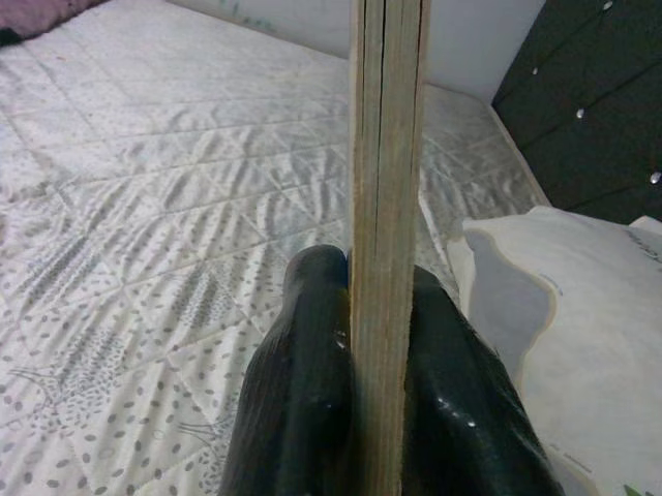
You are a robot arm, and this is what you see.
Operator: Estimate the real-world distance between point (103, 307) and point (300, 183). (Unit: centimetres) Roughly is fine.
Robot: 37 cm.
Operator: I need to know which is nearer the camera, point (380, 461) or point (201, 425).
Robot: Point (380, 461).
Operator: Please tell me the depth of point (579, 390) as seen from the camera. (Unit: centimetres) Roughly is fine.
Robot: 38 cm.
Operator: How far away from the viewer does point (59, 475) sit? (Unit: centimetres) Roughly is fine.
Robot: 33 cm.
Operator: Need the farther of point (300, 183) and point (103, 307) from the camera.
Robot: Point (300, 183).
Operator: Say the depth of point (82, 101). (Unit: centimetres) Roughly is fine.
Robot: 71 cm.
